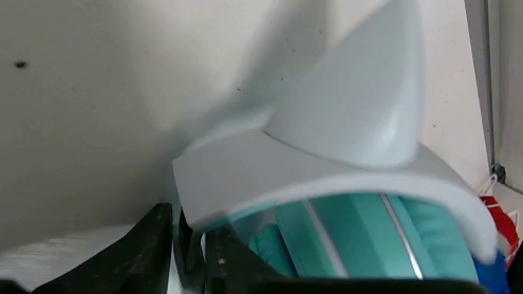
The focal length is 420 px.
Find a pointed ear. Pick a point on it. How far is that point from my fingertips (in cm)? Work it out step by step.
Where the fingertips would meet: pixel (186, 213), depth ≈ 14.9 cm
Pointed ear: pixel (354, 112), depth ≈ 9.3 cm
Ahead = object depth − fingertip depth = 9.3 − 14.9 = -5.6 cm
Right of the fingertips ≈ 4.0 cm
Down from the fingertips ≈ -2.9 cm
Total distance = √(ahead² + right² + down²) = √((-5.6)² + 4.0² + (-2.9)²) = 7.5 cm
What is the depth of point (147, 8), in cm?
10.3
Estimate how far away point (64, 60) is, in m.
0.10
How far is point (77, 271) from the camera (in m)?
0.09
